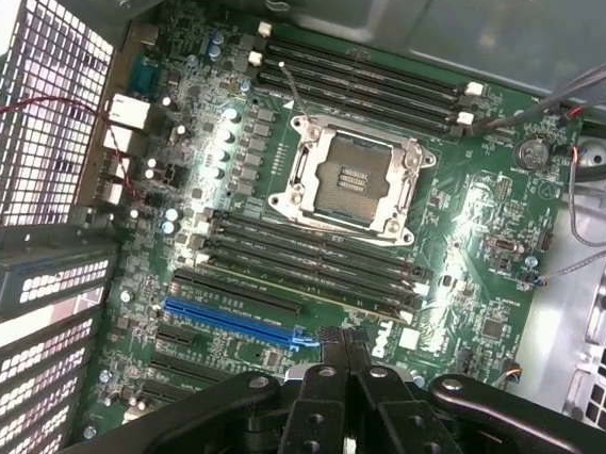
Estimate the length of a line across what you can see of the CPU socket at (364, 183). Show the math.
Physical span ~ 8.4 cm
Endpoints: (293, 164), (412, 196)
Apparent span = sqrt((412 - 293)**2 + (196 - 164)**2) = 123 px
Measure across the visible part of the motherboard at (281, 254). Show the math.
Physical span ~ 29.8 cm
Endpoints: (110, 214), (528, 312)
Apparent span = sqrt((528 - 110)**2 + (312 - 214)**2) = 429 px
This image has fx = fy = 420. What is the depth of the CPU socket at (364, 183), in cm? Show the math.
Distance from the camera = focal length * physical span / apparent span = 420 * 8.4 / 123 = 28.7 cm
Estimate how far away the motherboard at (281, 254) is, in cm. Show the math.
Distance from the camera = focal length * physical span / apparent span = 420 * 29.8 / 429 = 29.2 cm
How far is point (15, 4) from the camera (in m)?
0.16
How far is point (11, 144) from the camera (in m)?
0.19
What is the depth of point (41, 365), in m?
0.23
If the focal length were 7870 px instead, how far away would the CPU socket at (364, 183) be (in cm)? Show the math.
Distance from the camera = focal length * physical span / apparent span = 7870 * 8.4 / 123 = 537.5 cm
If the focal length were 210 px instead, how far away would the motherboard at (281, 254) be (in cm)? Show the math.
Distance from the camera = focal length * physical span / apparent span = 210 * 29.8 / 429 = 14.6 cm
